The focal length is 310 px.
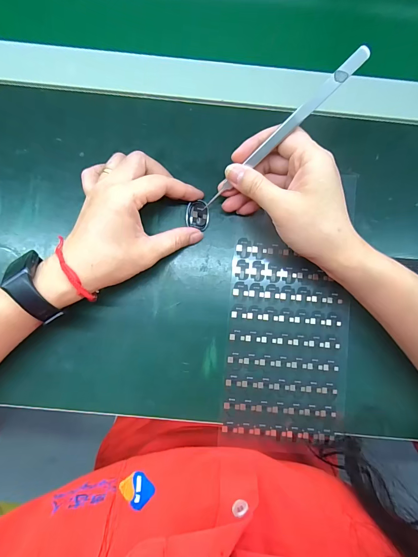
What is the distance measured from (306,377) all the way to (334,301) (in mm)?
76

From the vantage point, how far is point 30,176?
0.981 feet

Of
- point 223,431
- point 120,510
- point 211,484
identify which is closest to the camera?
point 120,510

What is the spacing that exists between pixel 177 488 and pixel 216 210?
23.3 cm

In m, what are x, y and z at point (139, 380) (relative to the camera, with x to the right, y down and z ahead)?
(-0.065, 0.095, 0.292)

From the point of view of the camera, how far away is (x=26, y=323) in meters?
0.245

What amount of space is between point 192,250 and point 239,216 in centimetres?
5.6

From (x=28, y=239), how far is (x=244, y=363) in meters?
0.233

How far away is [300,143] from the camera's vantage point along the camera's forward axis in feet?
0.768

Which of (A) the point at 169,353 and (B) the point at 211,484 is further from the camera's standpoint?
(A) the point at 169,353

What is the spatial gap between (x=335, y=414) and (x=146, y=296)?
20.5cm

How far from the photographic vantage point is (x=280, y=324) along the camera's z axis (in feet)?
0.960

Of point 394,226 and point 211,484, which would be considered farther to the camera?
point 394,226

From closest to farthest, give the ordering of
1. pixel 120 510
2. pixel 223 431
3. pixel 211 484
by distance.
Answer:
1. pixel 120 510
2. pixel 211 484
3. pixel 223 431

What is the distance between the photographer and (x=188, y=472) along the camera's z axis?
0.818 feet

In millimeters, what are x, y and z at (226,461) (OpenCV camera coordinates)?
(15, 153, 263)

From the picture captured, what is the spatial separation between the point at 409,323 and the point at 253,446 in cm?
17.0

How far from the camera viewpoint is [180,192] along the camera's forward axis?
272 mm

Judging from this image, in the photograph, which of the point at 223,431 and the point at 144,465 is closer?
the point at 144,465

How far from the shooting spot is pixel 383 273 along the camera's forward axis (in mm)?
235

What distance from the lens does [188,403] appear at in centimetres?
28.7

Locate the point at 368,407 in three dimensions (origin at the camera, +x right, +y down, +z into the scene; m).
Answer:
(0.146, 0.118, 0.287)

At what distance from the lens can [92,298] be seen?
0.259 m
